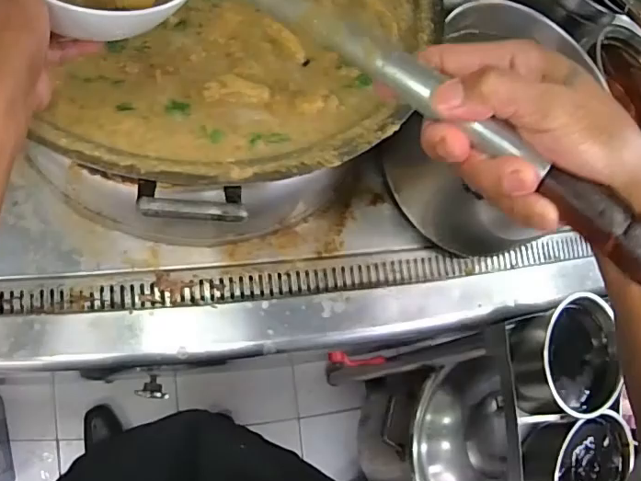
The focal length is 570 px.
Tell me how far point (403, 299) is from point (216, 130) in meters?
0.325

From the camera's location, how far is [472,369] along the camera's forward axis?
0.938 meters

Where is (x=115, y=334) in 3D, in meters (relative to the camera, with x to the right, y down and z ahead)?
(-0.223, 0.107, 0.591)

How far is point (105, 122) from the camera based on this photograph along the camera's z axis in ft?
1.499

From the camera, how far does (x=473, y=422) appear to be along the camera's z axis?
0.935m

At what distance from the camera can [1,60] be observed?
290mm

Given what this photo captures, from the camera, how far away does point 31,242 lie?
632 mm

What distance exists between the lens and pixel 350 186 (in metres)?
0.775

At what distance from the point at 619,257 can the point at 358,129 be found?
0.325 m

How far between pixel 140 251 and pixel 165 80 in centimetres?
25.3

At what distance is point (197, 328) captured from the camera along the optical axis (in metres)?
0.611

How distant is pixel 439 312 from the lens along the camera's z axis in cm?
69.5

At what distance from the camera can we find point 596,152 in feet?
0.778

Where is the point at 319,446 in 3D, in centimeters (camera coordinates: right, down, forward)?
(1.8, 47.4, 125.8)

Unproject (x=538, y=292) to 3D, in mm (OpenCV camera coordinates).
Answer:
(320, 76, 774)
